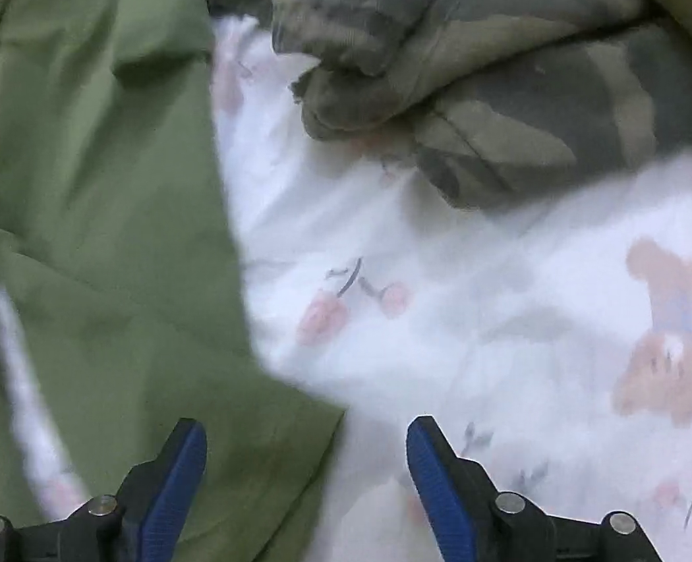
How much is the distance from the camouflage garment at (520,29) to the spot at (308,93)?
Answer:
81 millimeters
please estimate depth for the spot at (308,93)
Answer:
141 millimeters
How far does the camouflage garment at (520,29) lie from the point of view of this shot?
Answer:
108 millimeters
Roughly how far is the spot at (414,558) from the spot at (534,150) in the actual scene?
Answer:
154 millimeters
Between the spot at (471,343) and the spot at (369,307), what's the distance?
Answer:
41 millimeters
Estimate the camera's range to the spot at (85,184).
Answer:
198 millimeters
Quick one: the spot at (495,317) or the spot at (534,150), which is farther out from the camera?
Answer:
The spot at (495,317)
